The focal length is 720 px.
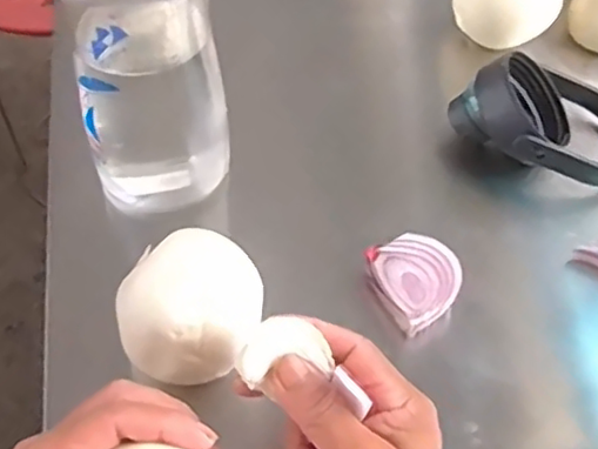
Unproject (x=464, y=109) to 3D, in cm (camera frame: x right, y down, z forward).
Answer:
(11.9, -8.2, 51.6)

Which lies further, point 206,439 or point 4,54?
point 4,54

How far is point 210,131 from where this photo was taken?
0.502 meters

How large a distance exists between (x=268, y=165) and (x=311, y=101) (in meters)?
0.084

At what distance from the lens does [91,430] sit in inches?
12.37

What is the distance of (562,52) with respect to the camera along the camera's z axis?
612mm

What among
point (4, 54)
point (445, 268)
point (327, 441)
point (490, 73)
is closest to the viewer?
point (327, 441)

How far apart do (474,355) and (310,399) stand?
15.7cm

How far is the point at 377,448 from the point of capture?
308 mm

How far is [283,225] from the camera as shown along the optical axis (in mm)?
785

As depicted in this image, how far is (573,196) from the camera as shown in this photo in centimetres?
52.2

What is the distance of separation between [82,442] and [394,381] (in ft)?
0.457

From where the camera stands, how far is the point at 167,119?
489 millimetres

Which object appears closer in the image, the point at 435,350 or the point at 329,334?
the point at 329,334

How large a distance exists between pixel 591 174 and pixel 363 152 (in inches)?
13.04

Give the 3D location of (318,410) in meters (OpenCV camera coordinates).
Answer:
(0.009, 0.081, 0.319)

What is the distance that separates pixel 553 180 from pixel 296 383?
29.1 cm

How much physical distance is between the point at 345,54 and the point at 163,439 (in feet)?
1.801

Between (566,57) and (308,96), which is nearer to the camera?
(566,57)

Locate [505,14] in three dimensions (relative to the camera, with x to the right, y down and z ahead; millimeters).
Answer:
(165, -167, 572)

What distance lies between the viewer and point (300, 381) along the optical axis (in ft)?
1.077

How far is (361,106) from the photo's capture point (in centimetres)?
79.0

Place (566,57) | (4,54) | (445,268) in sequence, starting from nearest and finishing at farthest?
(445,268)
(566,57)
(4,54)
